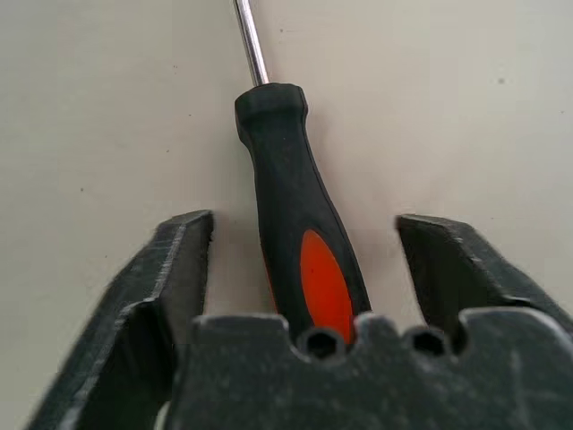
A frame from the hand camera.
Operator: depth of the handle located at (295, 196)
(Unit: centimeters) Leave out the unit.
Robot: 9.2
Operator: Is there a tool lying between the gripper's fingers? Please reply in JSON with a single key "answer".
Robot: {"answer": "yes"}
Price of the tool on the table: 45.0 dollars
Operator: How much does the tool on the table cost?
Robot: The tool on the table costs 45.0 dollars.
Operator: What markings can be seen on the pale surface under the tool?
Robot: Small scattered dark specks
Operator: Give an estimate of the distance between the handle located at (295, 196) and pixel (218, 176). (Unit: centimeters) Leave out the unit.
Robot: 3.0
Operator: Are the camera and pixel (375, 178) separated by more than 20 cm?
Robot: no
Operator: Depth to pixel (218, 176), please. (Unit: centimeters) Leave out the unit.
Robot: 11.0
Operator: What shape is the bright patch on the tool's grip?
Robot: A long oval
